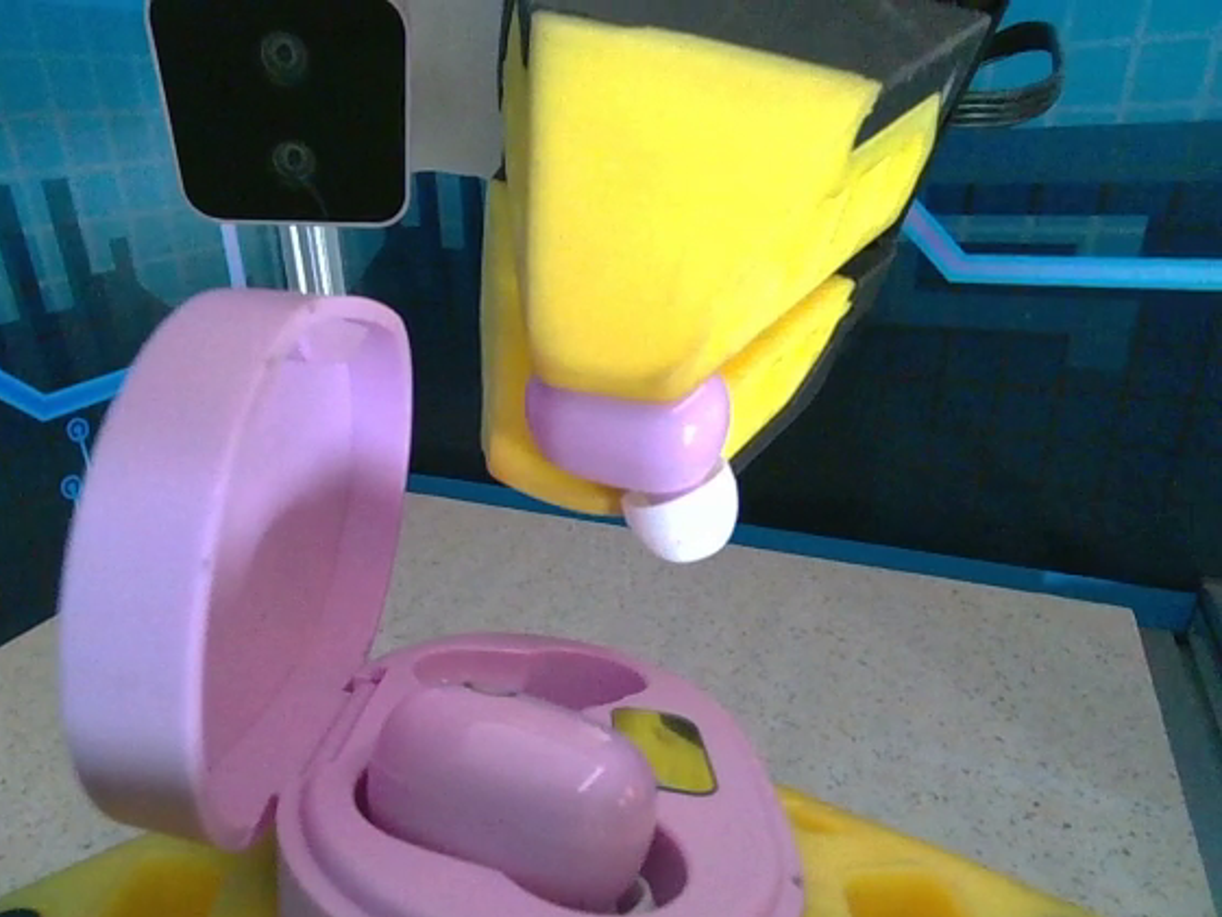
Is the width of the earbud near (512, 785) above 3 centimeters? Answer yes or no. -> no
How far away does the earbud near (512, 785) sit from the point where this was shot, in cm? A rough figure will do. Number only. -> 6
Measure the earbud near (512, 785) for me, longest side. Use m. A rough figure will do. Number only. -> 0.02
